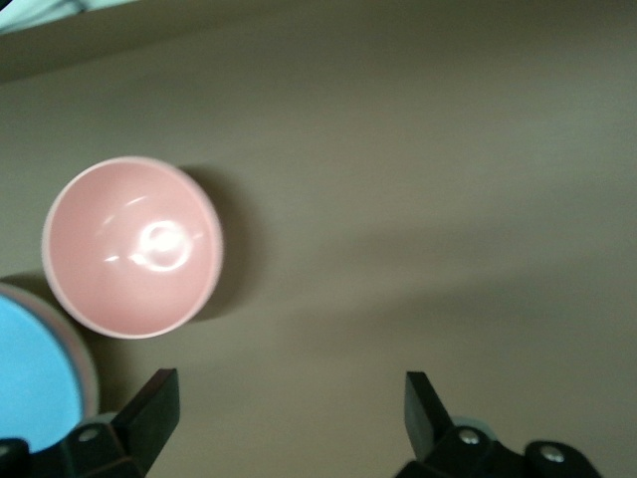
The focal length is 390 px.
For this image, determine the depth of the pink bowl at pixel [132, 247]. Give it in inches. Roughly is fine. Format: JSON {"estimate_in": 13}
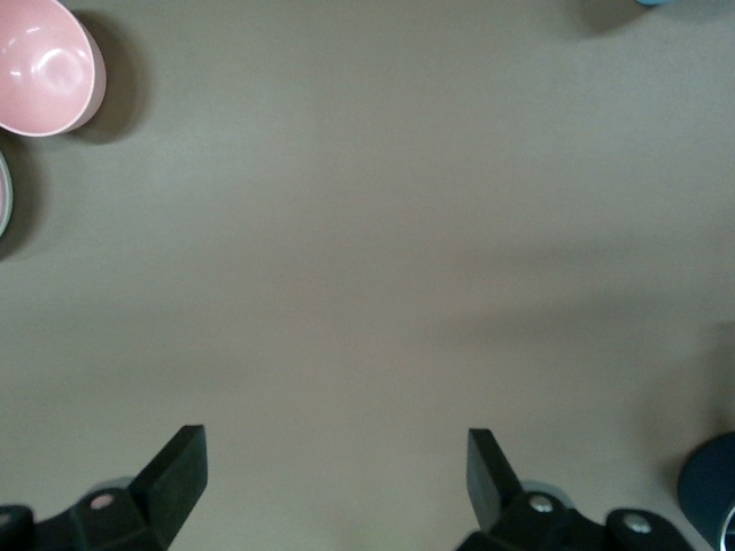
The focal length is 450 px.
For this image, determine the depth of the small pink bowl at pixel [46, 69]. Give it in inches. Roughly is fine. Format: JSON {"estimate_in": 18}
